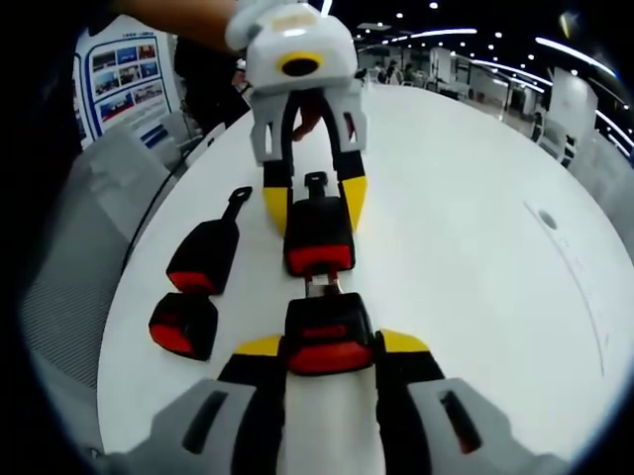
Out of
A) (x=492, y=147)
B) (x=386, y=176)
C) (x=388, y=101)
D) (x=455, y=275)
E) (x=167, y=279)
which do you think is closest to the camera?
(x=455, y=275)

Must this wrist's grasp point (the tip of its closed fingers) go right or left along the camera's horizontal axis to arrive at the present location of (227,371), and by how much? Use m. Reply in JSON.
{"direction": "left", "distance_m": 0.043}

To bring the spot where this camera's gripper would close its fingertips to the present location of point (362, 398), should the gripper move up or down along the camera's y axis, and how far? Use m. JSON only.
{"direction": "down", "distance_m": 0.032}

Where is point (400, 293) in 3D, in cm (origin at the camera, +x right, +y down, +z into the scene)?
(5.7, 3.8, 14.5)

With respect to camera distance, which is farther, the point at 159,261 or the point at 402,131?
the point at 402,131

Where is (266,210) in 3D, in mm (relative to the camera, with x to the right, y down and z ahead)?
(-63, -36, 223)

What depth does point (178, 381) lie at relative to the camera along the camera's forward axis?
10.3cm

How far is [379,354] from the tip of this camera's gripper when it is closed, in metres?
0.046

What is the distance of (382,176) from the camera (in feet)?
0.831

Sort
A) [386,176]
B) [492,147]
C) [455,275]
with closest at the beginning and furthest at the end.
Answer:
[455,275]
[386,176]
[492,147]

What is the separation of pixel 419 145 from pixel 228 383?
406 mm

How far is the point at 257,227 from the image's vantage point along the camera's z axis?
0.207 m

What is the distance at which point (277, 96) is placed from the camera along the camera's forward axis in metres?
0.131

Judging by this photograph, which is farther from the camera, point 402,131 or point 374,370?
point 402,131

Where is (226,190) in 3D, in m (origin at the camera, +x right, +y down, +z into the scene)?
(-0.138, -0.074, 0.266)

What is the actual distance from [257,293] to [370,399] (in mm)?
113

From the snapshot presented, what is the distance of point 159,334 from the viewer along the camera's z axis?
4.01 inches

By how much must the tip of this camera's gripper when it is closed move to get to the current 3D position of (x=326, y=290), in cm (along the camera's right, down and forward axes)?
(-0.3, -2.9, 1.5)

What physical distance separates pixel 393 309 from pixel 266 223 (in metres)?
0.146

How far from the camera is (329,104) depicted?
139mm

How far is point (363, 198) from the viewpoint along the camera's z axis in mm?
169

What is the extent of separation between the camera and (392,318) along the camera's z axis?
0.436ft

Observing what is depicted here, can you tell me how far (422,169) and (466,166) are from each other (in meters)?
0.096

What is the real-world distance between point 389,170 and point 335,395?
0.262m

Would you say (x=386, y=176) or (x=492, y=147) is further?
(x=492, y=147)

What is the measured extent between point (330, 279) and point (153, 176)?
37.6cm

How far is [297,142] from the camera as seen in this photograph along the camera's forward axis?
35.5 centimetres
